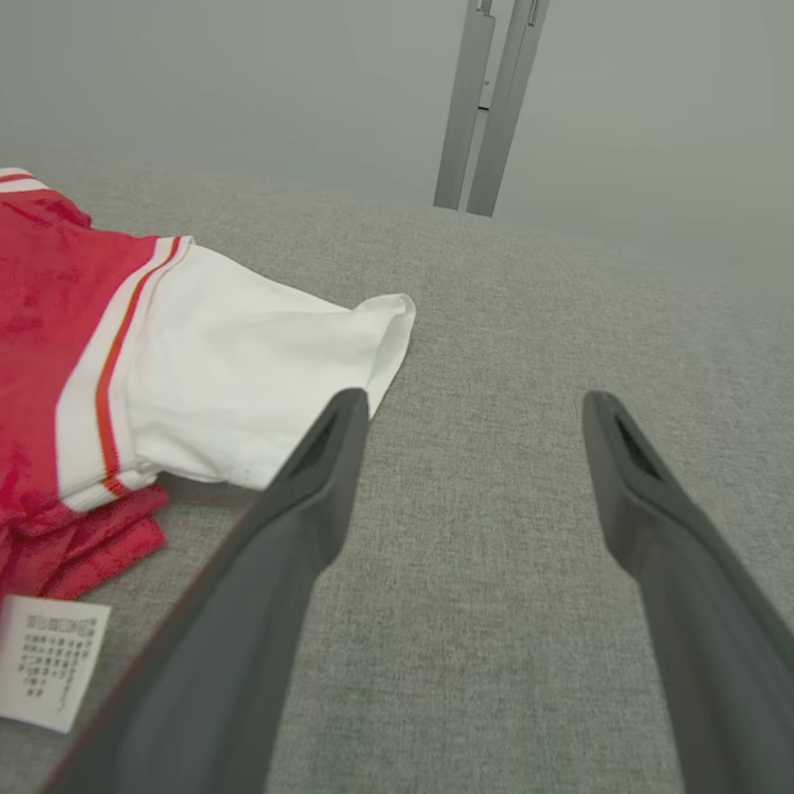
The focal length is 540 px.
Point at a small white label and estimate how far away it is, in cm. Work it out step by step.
Location: (49, 630)
Opposite edges: (26, 721), (58, 601)
Size in the image = √((58 - 26)² + (721 - 601)²) = 124 px
Physical size ≈ 2.6 cm
Distance from the camera = focal length × physical size / size in the image = 540 × 2.6 / 124 = 11.3 cm
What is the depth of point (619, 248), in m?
0.407
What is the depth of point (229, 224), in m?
0.305
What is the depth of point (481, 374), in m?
0.243
